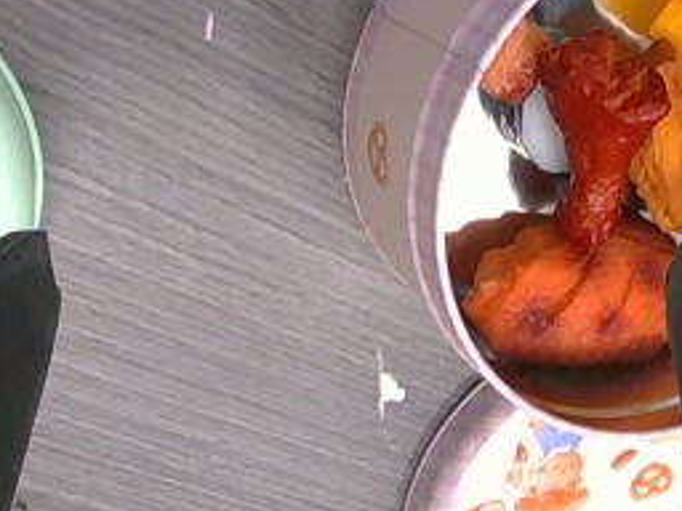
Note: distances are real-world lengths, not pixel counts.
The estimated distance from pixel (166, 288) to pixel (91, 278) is 0.8 inches.
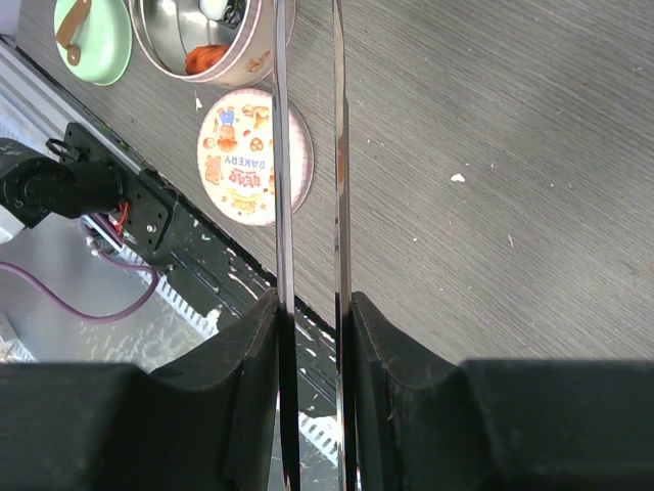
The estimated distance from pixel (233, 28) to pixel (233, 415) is 16.1 inches.
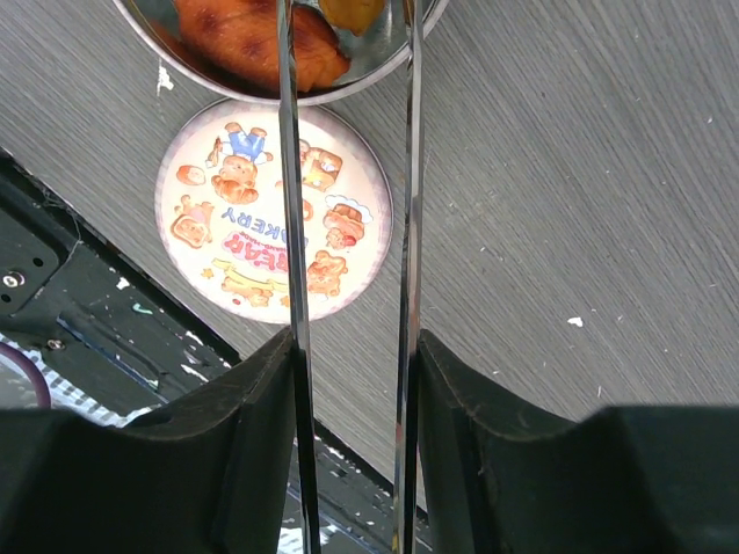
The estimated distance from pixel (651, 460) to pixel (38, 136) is 12.2 inches.
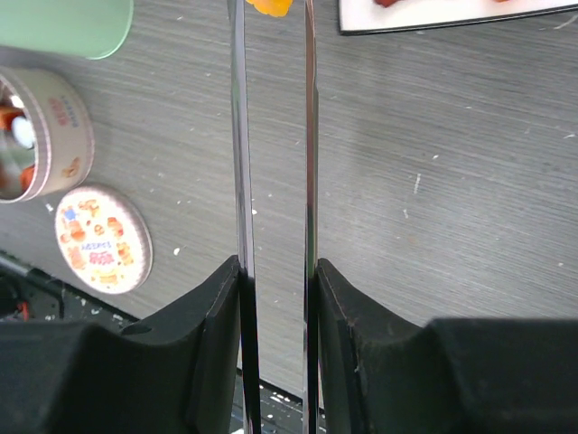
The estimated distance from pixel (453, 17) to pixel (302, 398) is 14.9 inches.
